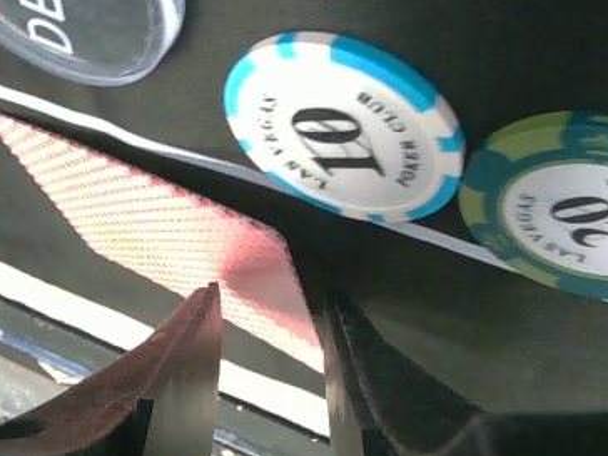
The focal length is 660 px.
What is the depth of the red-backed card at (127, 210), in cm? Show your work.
Physical size ≈ 8.8 cm
Endpoints: (1, 143), (308, 307)
Size in pixels = sqrt((308 - 1)^2 + (307 - 143)^2) = 348 px
Depth = focal length * physical size / size in pixels = 660 * 8.8 / 348 = 16.7 cm
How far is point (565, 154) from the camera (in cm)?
8.6
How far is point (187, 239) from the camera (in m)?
0.16
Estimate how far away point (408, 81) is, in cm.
8.8
